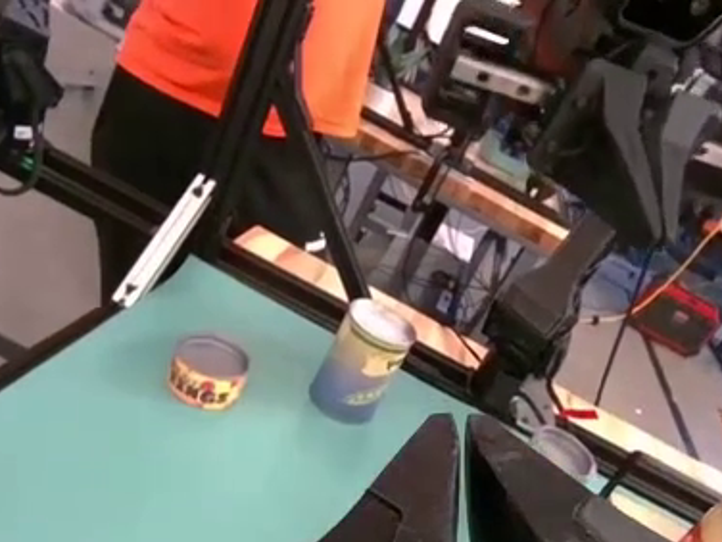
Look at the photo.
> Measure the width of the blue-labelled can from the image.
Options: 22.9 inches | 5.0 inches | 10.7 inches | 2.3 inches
2.3 inches
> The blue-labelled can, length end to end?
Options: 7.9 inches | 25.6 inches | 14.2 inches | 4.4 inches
4.4 inches
